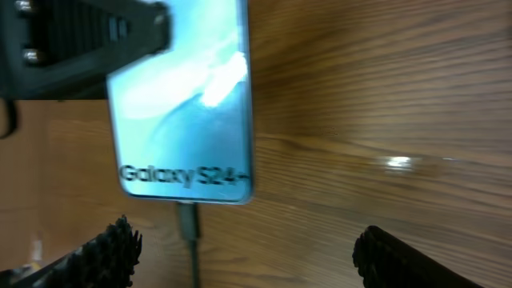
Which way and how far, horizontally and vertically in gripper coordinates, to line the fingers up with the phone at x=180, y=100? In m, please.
left: 0.034m and up: 0.039m
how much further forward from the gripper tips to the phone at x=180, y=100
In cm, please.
4.5cm
